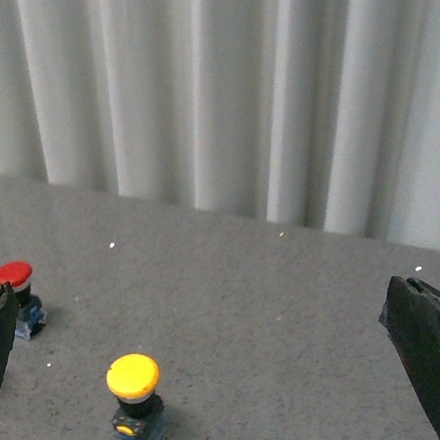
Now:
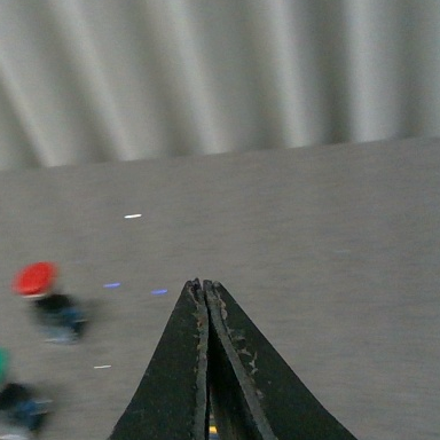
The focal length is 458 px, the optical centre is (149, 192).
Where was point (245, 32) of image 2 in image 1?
[248, 112]
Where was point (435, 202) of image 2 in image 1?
[369, 296]
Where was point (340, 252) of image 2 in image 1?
[277, 319]
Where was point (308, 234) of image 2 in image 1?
[255, 297]
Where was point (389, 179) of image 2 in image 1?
[337, 268]
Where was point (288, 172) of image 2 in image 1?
[255, 240]
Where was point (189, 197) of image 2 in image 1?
[164, 240]
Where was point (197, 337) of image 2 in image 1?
on the gripper
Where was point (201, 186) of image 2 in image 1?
[177, 233]
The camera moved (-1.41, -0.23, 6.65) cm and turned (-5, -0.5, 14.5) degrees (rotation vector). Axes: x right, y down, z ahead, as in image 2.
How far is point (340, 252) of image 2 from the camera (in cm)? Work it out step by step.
Same point in image 1: (277, 319)
Lens distortion: small
Corrected for the turn = (277, 319) rotated by (5, 0.5, -14.5) degrees = (301, 242)
Disparity in x = 301 - 340 = -39 px
Pixels from centre = 301 - 149 = 152 px
Depth = (focal length × move right - pixels from centre × move ahead) / disparity = (458 × (-1.41) - 152 × 6.65) / (-39) = (-645.78 - 1010.8) / (-39) = -1656.58 / (-39) = 42.5 cm
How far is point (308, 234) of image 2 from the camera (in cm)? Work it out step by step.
Same point in image 1: (255, 297)
Lens distortion: small
Corrected for the turn = (255, 297) rotated by (5, 0.5, -14.5) degrees = (275, 226)
Disparity in x = 275 - 308 = -33 px
Pixels from centre = 275 - 149 = 126 px
Depth = (focal length × move right - pixels from centre × move ahead) / disparity = (458 × (-1.41) - 126 × 6.65) / (-33) = (-645.78 - 837.9) / (-33) = -1483.68 / (-33) = 45.0 cm
